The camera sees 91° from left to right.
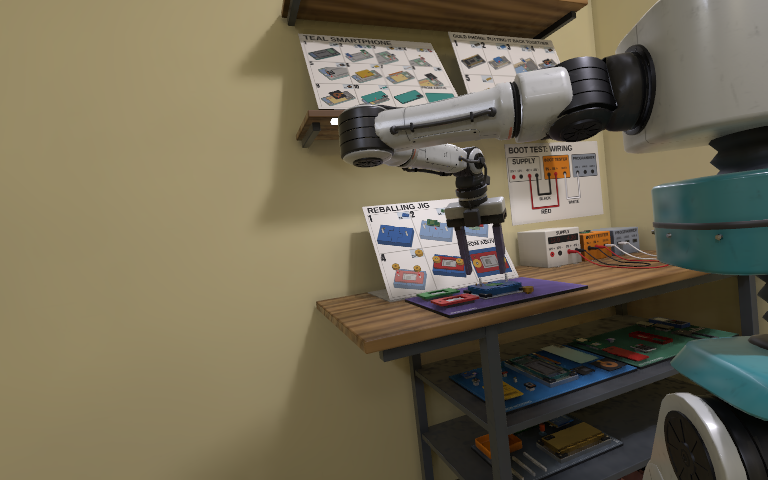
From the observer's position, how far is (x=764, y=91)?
394 mm

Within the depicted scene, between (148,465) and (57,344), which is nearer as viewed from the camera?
(57,344)

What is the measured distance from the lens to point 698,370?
1.465ft

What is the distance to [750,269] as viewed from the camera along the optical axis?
42.1cm

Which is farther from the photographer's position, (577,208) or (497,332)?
(577,208)

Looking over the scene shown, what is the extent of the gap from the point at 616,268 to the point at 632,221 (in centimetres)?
48.7

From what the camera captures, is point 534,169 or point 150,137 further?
point 534,169

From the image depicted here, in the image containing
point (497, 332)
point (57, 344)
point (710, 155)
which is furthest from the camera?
point (710, 155)

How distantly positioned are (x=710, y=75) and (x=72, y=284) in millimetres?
1273

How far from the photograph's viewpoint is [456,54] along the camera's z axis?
1.175m

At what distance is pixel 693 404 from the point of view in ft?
1.371

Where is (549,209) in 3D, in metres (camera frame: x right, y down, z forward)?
(0.637, -0.117, 1.454)

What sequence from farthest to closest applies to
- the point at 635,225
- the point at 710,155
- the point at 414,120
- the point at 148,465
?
the point at 635,225
the point at 710,155
the point at 148,465
the point at 414,120

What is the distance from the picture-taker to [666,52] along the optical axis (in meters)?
0.441

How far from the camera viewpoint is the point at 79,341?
93.8cm

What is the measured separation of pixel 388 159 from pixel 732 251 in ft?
1.490

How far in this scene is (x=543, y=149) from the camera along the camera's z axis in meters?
1.445

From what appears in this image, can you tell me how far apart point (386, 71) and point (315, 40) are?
217mm

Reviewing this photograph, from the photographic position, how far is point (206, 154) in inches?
40.94

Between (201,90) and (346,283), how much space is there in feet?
2.236

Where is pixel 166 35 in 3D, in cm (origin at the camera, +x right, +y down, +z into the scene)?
(-58.0, -54.5, 100.7)

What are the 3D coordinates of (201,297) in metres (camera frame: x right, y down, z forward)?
(-0.499, 0.157, 1.034)

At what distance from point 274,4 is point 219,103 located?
1.122 ft
